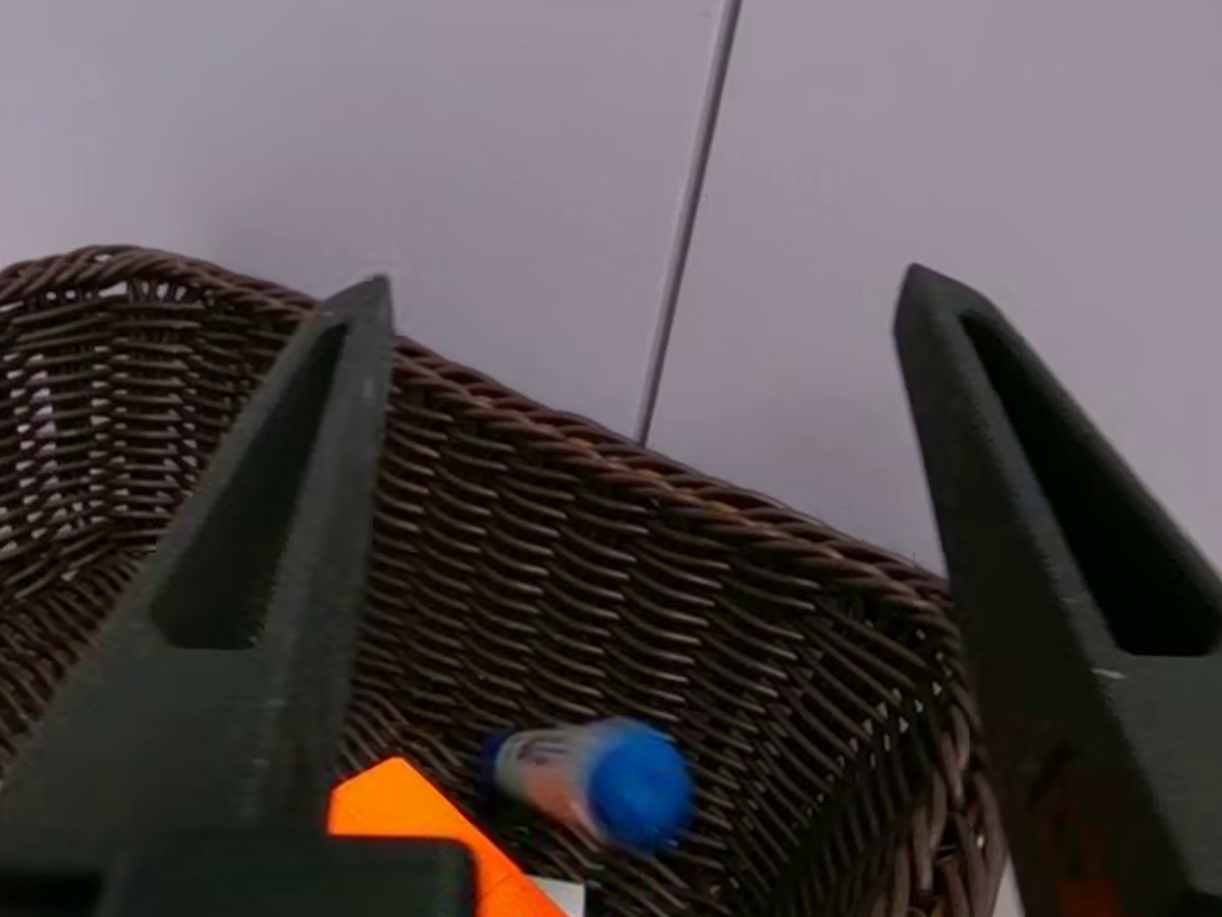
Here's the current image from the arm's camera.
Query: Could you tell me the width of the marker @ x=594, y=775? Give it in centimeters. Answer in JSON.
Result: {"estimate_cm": 2.9}
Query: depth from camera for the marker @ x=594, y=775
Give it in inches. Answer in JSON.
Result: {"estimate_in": 10.2}
